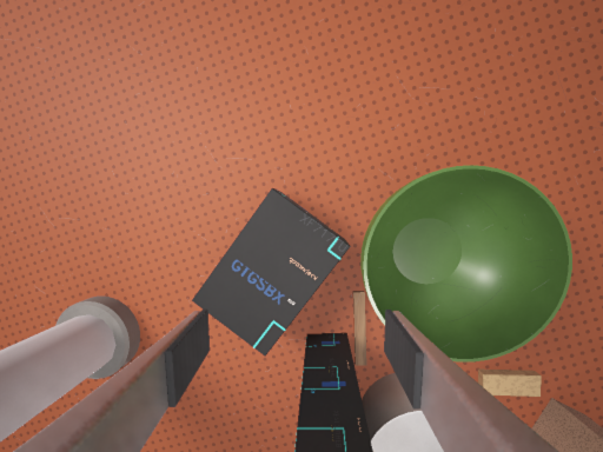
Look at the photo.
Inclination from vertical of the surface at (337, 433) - 0°
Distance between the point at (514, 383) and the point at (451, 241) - 158mm
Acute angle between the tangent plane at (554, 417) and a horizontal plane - 90°
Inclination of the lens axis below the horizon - 84°
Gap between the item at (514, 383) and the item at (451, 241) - 75mm
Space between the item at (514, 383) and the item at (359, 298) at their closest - 117mm
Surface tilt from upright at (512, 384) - 90°
